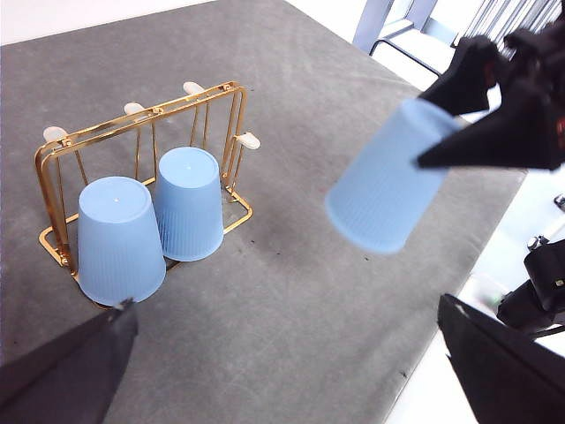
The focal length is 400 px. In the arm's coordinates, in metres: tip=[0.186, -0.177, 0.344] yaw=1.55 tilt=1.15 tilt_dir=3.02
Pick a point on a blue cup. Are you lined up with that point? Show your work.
Blue cup: at (187, 190)
Where the gripper would land if lowered vertically: below the picture
Gap right in the picture: about -0.063 m
Gap up in the picture: about 0.215 m
Picture right, in the arm's axes = (cos(yaw), sin(yaw)) = (cos(1.55), sin(1.55)) = (0.021, 1.000)
Picture up, in the arm's axes = (-sin(yaw), cos(yaw)) = (-1.000, 0.021)
Move = gap right * picture right + gap up * picture up = -0.063 * (0.021, 1.000) + 0.215 * (-1.000, 0.021) = (-0.216, -0.058) m
New position = tip + move = (0.186, -0.177) + (-0.216, -0.058) = (-0.030, -0.235) m
Distance to move = sqrt((-0.216)^2 + (-0.058)^2) = 0.224 m
Lined up (within 0.02 m)? 0.224 >= 0.02, so no
